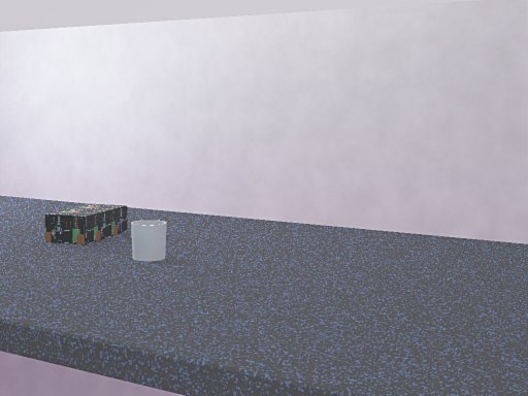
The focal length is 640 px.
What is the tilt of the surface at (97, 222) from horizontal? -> 90°.
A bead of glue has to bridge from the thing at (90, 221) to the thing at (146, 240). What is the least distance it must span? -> 0.11 m.
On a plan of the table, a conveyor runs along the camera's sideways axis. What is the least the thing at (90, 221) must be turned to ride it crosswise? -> 14°.
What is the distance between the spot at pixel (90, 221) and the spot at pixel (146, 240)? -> 0.15 m.
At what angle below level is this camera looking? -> 6°.
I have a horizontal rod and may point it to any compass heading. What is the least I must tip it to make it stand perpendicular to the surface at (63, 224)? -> 0°.
